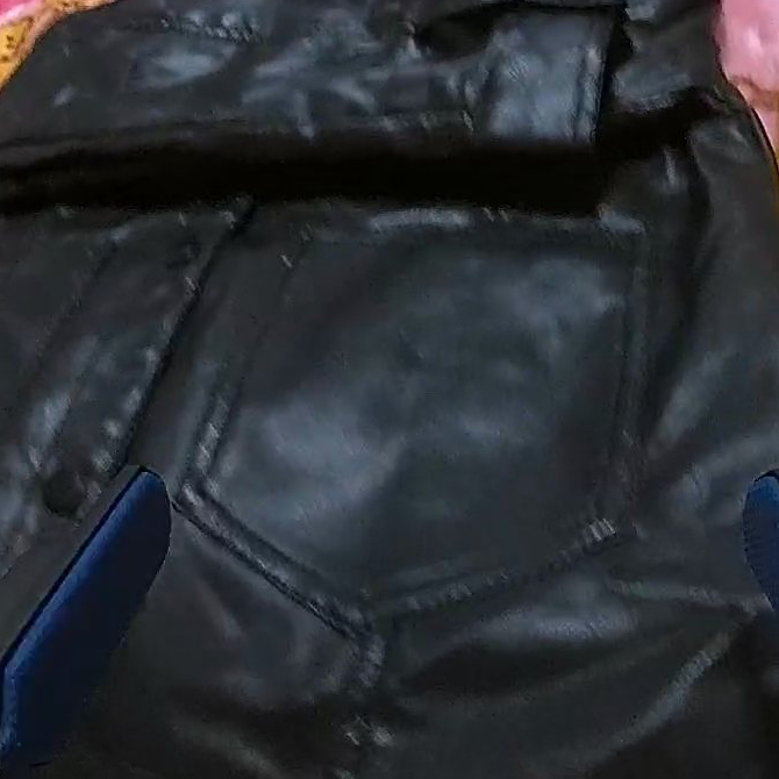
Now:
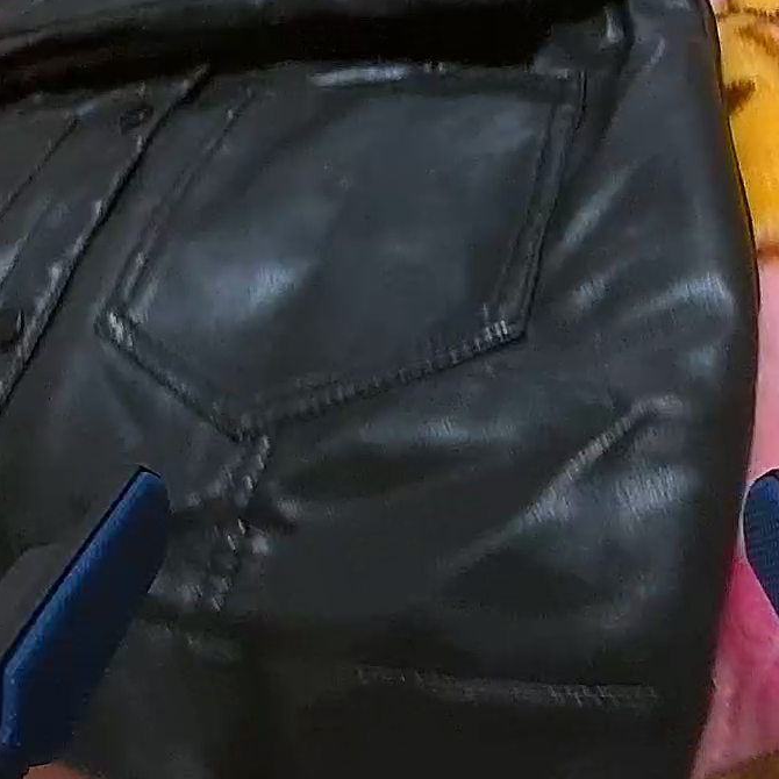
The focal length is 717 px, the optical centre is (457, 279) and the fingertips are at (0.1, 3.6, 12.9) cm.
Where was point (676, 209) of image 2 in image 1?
[772, 401]
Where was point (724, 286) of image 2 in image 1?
out of view
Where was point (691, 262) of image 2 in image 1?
out of view
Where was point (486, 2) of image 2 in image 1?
[556, 151]
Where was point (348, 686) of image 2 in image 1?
out of view
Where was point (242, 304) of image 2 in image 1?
[330, 484]
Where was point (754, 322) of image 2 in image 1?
out of view
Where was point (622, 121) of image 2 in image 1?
[709, 298]
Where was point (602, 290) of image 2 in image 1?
[706, 486]
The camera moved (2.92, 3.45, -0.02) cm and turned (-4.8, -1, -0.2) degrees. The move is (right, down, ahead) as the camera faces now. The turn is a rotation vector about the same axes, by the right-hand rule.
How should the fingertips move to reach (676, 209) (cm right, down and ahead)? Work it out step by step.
Match in image 1: (772, 401)
Lens distortion: too large to triangulate
Estimated depth: about 17.0 cm
Right of the camera: about 5.4 cm
Down from the camera: about -1.7 cm
From the fingertips = (right, down, depth) - fingertips = (5.4, -1.7, 17.0) - (0.1, 3.6, 12.9) = (5.3, -5.3, 4.1) cm
Between the fingers? no
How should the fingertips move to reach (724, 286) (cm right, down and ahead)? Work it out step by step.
Match in image 1: out of view, so can't triangulate
Estimated depth: about 15.0 cm
Right of the camera: about 5.9 cm
Down from the camera: about 0.2 cm
From the fingertips = (right, down, depth) - fingertips = (5.9, 0.2, 15.0) - (0.1, 3.6, 12.9) = (5.8, -3.4, 2.1) cm
Between the fingers? no
